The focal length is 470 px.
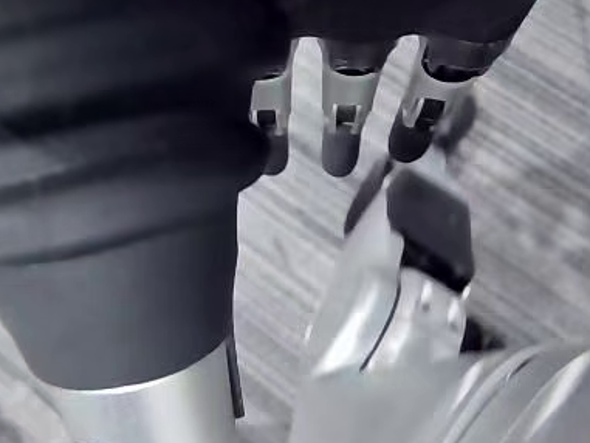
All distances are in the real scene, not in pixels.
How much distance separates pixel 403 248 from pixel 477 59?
2.26 inches

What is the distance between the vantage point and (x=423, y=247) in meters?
0.160

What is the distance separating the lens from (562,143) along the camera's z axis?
54.6cm

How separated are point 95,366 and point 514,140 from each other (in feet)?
1.896

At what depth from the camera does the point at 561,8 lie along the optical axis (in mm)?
555

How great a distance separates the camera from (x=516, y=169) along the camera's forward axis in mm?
553

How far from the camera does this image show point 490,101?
1.849ft

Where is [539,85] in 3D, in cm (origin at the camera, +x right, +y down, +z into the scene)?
(26.9, -14.7, 55.5)

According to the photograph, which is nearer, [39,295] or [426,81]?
[39,295]

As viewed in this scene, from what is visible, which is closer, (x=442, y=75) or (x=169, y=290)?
(x=169, y=290)

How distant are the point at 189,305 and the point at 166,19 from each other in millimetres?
33

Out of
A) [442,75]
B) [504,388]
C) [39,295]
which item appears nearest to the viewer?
[39,295]

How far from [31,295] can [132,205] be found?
0.017 meters

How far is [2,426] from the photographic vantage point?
671 millimetres

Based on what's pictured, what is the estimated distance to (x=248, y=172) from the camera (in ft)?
0.208

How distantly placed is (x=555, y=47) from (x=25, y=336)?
2.043ft

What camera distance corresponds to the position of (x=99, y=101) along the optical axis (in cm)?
5.0

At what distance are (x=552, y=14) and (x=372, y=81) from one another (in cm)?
50.1

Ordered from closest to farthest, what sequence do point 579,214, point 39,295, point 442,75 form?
point 39,295
point 442,75
point 579,214

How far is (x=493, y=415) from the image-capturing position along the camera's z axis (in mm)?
97

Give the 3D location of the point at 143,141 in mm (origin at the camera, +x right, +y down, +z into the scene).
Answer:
(-17, -9, 52)

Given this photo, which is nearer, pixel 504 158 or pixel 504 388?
pixel 504 388

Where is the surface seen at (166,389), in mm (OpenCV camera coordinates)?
(-17, 23, 61)
